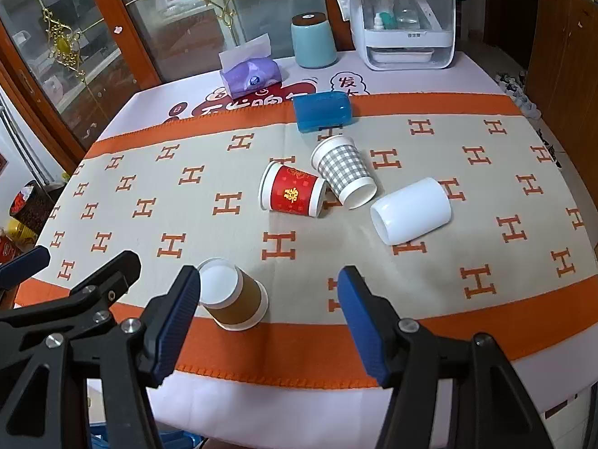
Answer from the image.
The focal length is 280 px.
> Once the picture is given a quarter turn to the left, is the red cup near (289,189) positioned higher or lower than the white plastic cup near (415,210)?
Lower
> If this photo were mirrored side-to-side, on which side of centre would the white plastic cup near (415,210) be: left or right?
Left
